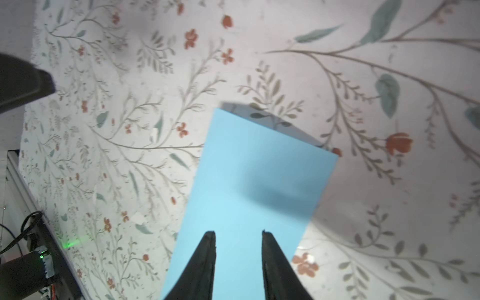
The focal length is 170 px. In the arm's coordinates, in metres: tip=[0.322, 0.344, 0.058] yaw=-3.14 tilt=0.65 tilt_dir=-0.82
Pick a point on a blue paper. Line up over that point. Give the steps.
Blue paper: at (262, 176)
Going straight down, the gripper lands at: (261, 214)
Error right in the picture ≈ 0.001 m
Error up in the picture ≈ 0.028 m
Picture right, in the arm's axes = (cos(yaw), sin(yaw)) = (cos(-3.14), sin(-3.14)) = (-1.000, -0.002)
Picture up, in the arm's axes = (-sin(yaw), cos(yaw)) = (0.002, -1.000)
Move = error right · picture right + error up · picture up = 0.001 · (-1.000, -0.002) + 0.028 · (0.002, -1.000) = (-0.001, -0.028) m
New position = tip + move = (0.322, 0.344) + (-0.001, -0.028) = (0.321, 0.316) m
Distance to move = √((-0.001)² + (-0.028)²) = 0.028 m
Already lined up (within 0.02 m)? 0.028 ≥ 0.02, so no
